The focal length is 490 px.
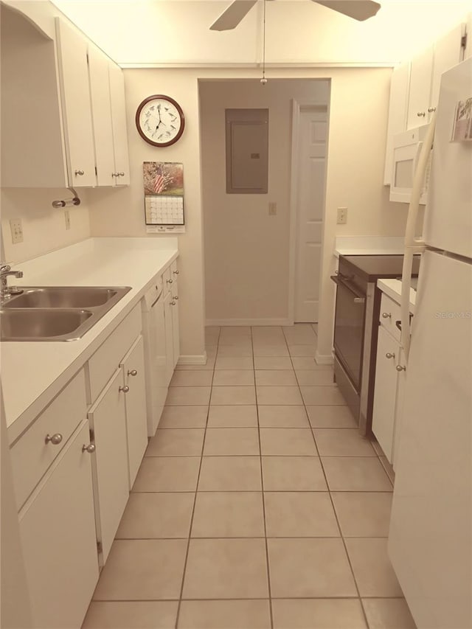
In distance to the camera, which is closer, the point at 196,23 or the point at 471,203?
the point at 471,203

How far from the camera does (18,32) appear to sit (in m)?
2.08

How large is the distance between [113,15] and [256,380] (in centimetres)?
268

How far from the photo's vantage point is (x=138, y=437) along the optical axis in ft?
7.39

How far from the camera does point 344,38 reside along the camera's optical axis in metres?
3.29

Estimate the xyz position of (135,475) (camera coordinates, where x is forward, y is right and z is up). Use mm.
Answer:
(2201, -455, -727)

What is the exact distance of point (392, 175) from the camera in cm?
311

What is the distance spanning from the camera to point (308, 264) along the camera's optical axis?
191 inches

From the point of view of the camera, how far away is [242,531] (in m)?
2.04

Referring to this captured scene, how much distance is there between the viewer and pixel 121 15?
3.23 m

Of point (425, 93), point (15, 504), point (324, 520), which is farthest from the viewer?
point (425, 93)

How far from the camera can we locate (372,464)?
2533 mm

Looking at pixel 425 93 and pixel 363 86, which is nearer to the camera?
pixel 425 93

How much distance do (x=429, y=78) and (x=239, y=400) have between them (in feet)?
7.21

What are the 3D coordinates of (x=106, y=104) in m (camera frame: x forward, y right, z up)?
(2.93, -0.78, 1.27)

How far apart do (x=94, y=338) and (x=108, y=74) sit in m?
2.13

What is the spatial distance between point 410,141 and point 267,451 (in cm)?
191

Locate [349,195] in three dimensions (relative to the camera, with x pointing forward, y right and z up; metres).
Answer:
(3.58, 0.83, 0.87)

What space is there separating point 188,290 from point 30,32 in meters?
2.07

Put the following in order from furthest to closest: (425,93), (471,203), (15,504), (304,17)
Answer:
(304,17) → (425,93) → (471,203) → (15,504)

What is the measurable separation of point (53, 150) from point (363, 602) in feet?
7.32

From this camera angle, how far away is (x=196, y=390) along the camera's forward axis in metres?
3.44
